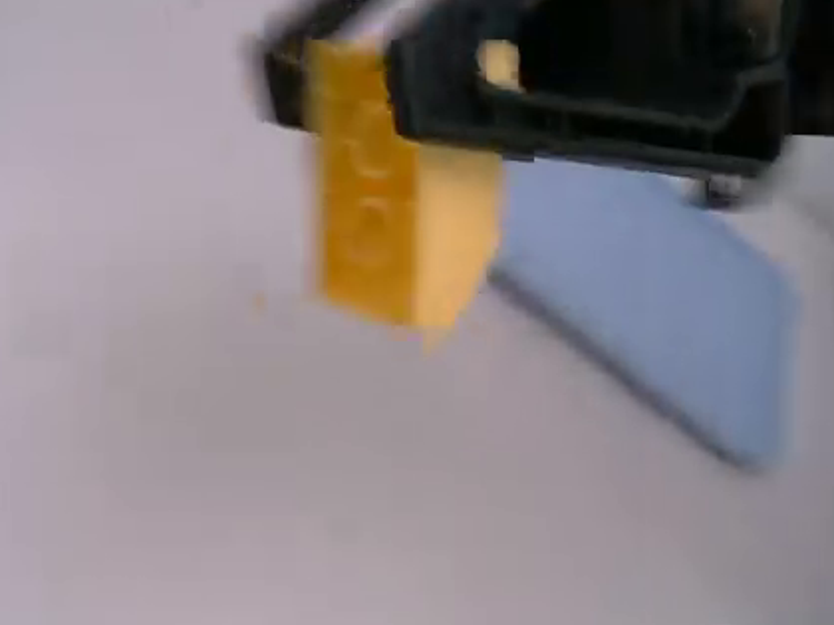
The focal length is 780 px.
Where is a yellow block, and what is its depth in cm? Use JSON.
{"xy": [386, 211], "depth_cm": 14.2}
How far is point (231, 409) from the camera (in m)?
0.35
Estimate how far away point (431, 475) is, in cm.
37.7
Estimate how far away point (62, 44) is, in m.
0.44
